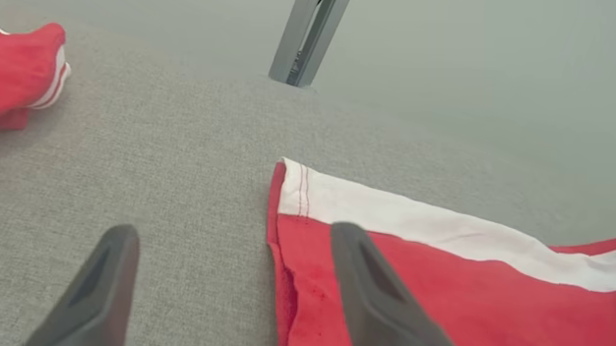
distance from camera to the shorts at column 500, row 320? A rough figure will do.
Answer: Maybe 24 centimeters.
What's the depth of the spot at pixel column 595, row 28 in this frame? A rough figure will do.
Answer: Roughly 73 centimeters from the viewpoint.
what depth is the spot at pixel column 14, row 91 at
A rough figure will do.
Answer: 22 centimeters, roughly.
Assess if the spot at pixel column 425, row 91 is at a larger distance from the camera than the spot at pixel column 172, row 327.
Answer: Yes.
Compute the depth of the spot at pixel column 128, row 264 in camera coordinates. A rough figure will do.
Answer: Close to 9 centimeters.
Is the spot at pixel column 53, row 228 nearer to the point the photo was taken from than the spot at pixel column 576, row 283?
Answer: Yes.
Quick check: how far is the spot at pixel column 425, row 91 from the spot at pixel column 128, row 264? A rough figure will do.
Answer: The distance is about 74 centimeters.
